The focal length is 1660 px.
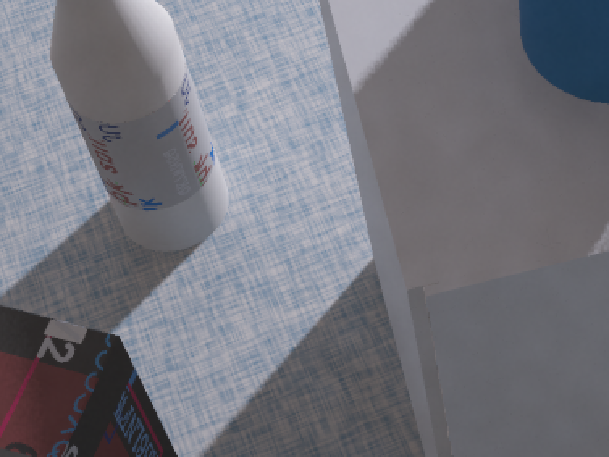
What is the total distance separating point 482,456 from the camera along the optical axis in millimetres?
603

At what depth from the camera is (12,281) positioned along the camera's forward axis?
88.8 centimetres

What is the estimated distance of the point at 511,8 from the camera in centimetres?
56.0

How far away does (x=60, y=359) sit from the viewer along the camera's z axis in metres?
0.594

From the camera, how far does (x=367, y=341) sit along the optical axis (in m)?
0.837

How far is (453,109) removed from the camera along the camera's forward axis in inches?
21.27

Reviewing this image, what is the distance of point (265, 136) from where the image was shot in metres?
0.916

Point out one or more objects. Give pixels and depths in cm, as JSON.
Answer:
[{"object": "bottle", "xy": [126, 79], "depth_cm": 76.6}]
